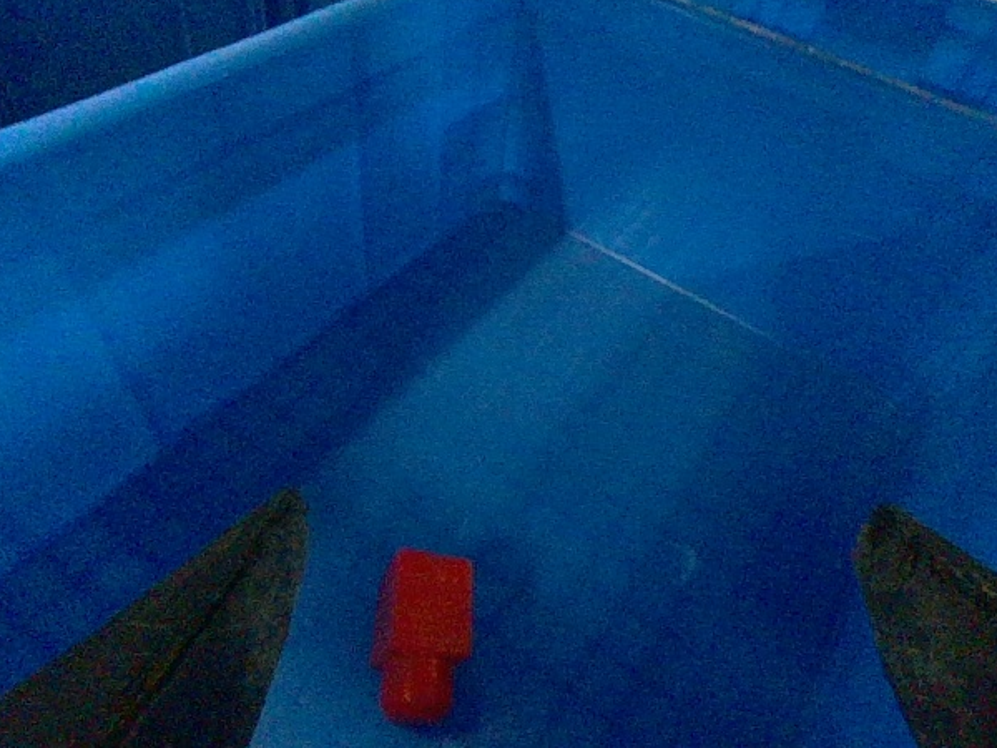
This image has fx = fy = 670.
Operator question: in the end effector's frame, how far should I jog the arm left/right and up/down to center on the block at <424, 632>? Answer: 4.5cm left, 13.7cm down
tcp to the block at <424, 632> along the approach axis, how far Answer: 8.6cm
